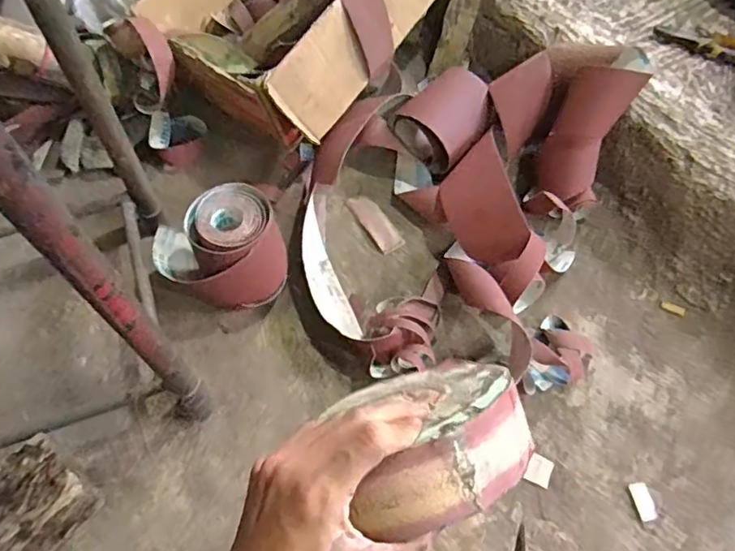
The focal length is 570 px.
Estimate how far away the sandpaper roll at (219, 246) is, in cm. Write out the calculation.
Edge pixels: (152, 249), (287, 249)
Actual span ≈ 15.3 cm
Span in the image = 287 - 152 = 135 px
Distance = focal length × actual span / span in the image = 570 × 15.3 / 135 = 64.6 cm
